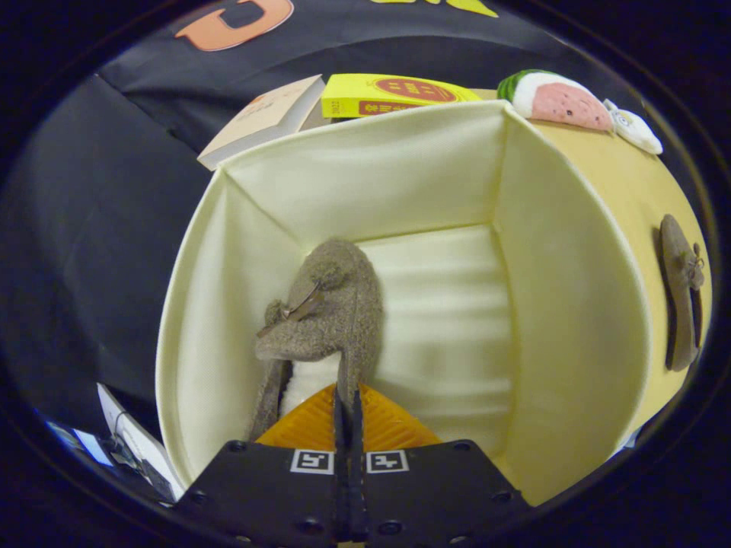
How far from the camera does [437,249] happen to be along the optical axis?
22.7cm

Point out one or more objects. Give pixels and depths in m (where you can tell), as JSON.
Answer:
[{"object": "yellow table", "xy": [622, 183]}, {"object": "cream storage box", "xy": [569, 304]}, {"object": "yellow book", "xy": [394, 95]}, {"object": "brown fuzzy shoe", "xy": [333, 304]}, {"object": "tan book", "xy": [261, 122], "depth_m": 0.262}, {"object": "watermelon-shaped plush", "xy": [558, 100]}]

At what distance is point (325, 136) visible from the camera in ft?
0.39

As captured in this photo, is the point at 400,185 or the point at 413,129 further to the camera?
the point at 400,185

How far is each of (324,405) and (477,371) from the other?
0.439 ft

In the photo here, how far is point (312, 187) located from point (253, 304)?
107 millimetres

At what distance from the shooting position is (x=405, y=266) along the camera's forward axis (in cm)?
23.0

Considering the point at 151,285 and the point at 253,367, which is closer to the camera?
the point at 253,367

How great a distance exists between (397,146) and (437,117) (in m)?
0.03

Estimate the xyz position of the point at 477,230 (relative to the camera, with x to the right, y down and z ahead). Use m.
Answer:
(0.110, -0.048, 0.219)

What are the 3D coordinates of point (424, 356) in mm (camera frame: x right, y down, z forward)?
(50, 79, 192)

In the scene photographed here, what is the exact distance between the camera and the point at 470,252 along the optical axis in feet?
0.71

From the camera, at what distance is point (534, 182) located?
0.338ft

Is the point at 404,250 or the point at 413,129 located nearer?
the point at 413,129

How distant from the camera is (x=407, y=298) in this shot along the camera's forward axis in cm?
21.7

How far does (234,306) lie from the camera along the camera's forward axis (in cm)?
14.5

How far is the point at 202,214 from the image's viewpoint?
119mm

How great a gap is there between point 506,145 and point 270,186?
6.49 inches
